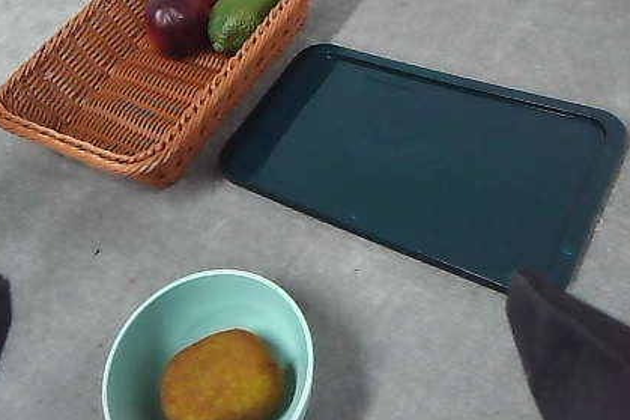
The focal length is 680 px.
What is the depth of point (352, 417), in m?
0.395
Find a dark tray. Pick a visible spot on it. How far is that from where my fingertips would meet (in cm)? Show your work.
Where the fingertips would meet: pixel (264, 293), depth ≈ 12.3 cm
Dark tray: pixel (481, 178), depth ≈ 47.9 cm
Ahead = object depth − fingertip depth = 47.9 − 12.3 = 35.6 cm
Right of the fingertips ≈ 15.6 cm
Down from the fingertips ≈ 0.4 cm
Straight-line distance = √(ahead² + right² + down²) = √(35.6² + 15.6² + 0.4²) = 38.9 cm
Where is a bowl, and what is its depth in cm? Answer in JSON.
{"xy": [202, 304], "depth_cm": 43.1}
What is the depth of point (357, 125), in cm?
53.8
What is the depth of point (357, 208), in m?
0.486
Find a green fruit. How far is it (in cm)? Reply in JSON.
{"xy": [238, 12], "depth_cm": 58.1}
